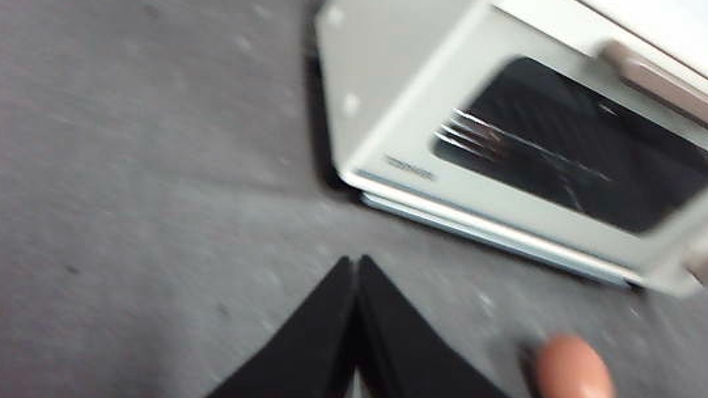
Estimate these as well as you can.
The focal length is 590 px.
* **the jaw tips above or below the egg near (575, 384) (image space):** above
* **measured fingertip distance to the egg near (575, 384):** 303 millimeters
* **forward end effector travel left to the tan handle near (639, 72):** 206 millimeters
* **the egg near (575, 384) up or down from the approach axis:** down
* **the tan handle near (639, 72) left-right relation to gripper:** right
